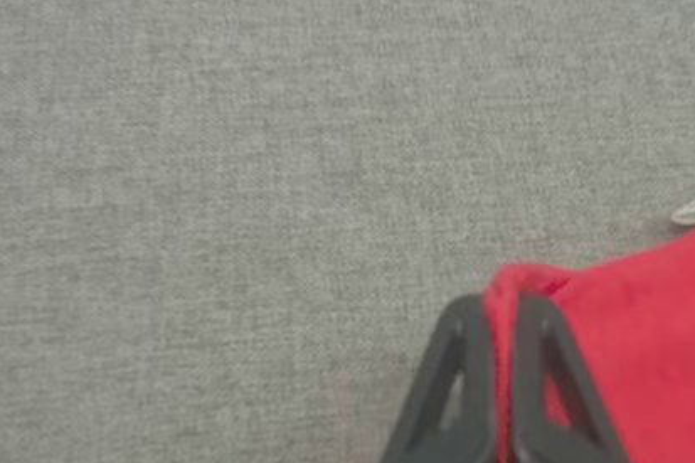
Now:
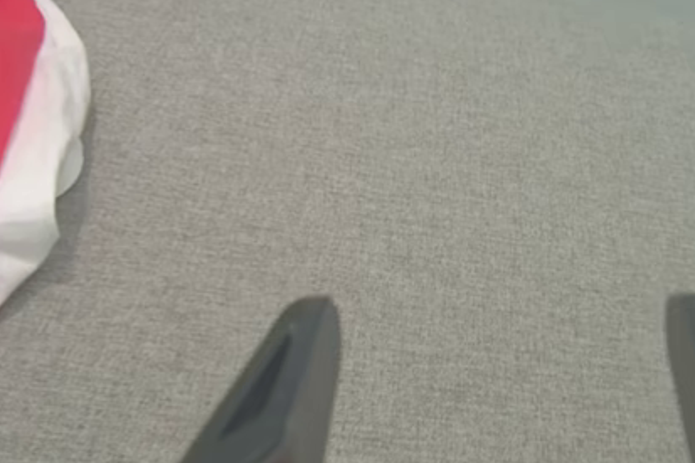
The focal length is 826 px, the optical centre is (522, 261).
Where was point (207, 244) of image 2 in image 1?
[4, 225]
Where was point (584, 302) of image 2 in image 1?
[662, 190]
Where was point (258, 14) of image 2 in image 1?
out of view
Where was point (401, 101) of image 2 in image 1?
out of view
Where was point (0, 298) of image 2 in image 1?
out of view
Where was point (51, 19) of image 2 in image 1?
out of view
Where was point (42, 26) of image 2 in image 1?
out of view
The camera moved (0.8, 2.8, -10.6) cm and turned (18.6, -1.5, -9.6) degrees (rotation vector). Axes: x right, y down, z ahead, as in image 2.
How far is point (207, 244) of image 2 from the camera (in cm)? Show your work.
Match in image 1: (4, 225)
Lens distortion: too large to triangulate
Depth by eye: about 23.9 cm
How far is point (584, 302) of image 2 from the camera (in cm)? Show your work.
Match in image 1: (662, 190)
Lens distortion: small
With the camera's turn undone = (662, 190) rotated by (-18.6, 1.5, 9.6) degrees = (676, 489)
Shift in y = 489 - 302 = 187 px
Pixels from centre = 489 - 261 = 228 px
Depth = (focal length * move down - pixels from centre * move ahead) / shift = (826 * 2.8 - 228 * (-10.6)) / 187 = (2312.8 - (-2416.8)) / 187 = 4729.6 / 187 = 25.3 cm
